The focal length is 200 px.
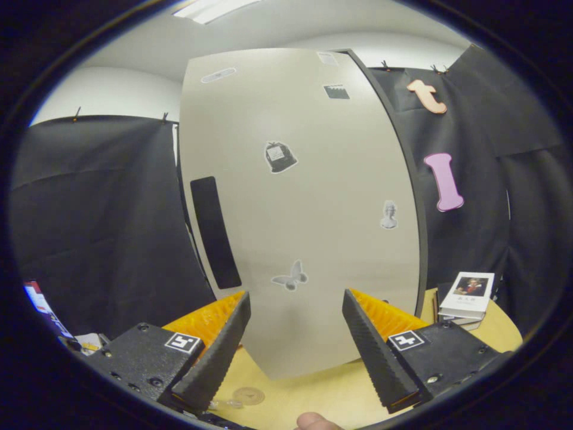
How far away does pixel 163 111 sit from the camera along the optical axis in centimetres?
96.6

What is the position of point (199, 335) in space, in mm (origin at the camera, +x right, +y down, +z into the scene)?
(-46, 70, 76)

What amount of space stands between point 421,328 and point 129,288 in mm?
915

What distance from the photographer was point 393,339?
64 mm

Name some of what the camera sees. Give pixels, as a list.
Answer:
- dark handle (215, 233)

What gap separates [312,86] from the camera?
24.2 cm

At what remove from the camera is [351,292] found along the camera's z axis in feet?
0.448

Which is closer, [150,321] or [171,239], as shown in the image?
[150,321]

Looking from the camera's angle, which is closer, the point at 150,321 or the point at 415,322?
the point at 415,322

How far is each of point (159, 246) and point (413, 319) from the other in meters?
0.878

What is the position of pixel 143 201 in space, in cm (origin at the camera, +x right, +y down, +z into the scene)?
(-63.0, -8.6, 70.0)

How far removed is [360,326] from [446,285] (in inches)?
29.15

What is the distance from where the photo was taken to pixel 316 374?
0.362 metres

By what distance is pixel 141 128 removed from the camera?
77.1 cm

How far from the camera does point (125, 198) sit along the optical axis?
653 millimetres

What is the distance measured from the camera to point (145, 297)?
569 millimetres

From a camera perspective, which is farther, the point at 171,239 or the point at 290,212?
the point at 171,239

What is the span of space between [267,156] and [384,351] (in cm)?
23.7
